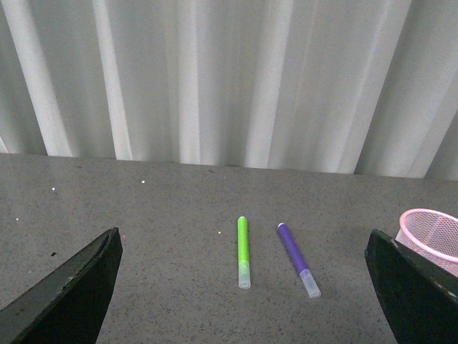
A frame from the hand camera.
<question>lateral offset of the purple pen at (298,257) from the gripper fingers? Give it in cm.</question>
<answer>11.5 cm right</answer>
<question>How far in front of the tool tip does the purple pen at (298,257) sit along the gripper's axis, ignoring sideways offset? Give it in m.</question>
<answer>0.246 m</answer>
